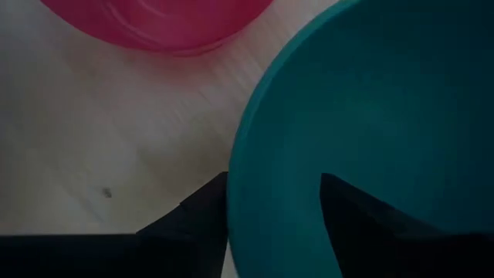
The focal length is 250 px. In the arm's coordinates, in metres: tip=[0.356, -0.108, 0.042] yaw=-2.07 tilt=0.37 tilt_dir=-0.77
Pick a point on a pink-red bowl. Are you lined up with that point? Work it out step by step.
Pink-red bowl: pixel (155, 19)
Going straight down, the gripper lands at: (273, 182)
Offset right in the picture ~ -0.060 m
Offset up in the picture ~ 0.085 m
Picture right, in the arm's axes = (cos(yaw), sin(yaw)) = (cos(-2.07), sin(-2.07)) = (-0.479, -0.878)
Picture up, in the arm's axes = (-sin(yaw), cos(yaw)) = (0.878, -0.479)
Move = offset right * picture right + offset up * picture up = -0.060 * (-0.479, -0.878) + 0.085 * (0.878, -0.479) = (0.103, 0.012) m
New position = tip + move = (0.356, -0.108) + (0.103, 0.012) = (0.459, -0.096) m
Distance to move = sqrt(0.103**2 + 0.012**2) = 0.104 m
Lined up (within 0.02 m)? 0.104 >= 0.02, so no
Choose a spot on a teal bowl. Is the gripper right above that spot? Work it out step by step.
Teal bowl: pixel (370, 124)
Going straight down, the gripper lands at: (273, 182)
Offset right in the picture ~ 0.052 m
Offset up in the picture ~ 0.026 m
Picture right, in the arm's axes = (cos(yaw), sin(yaw)) = (cos(-2.07), sin(-2.07)) = (-0.479, -0.878)
Picture up, in the arm's axes = (-sin(yaw), cos(yaw)) = (0.878, -0.479)
Move = offset right * picture right + offset up * picture up = 0.052 * (-0.479, -0.878) + 0.026 * (0.878, -0.479) = (-0.002, -0.058) m
New position = tip + move = (0.356, -0.108) + (-0.002, -0.058) = (0.354, -0.166) m
Distance to move = sqrt((-0.002)**2 + (-0.058)**2) = 0.058 m
Lined up (within 0.02 m)? 0.058 >= 0.02, so no
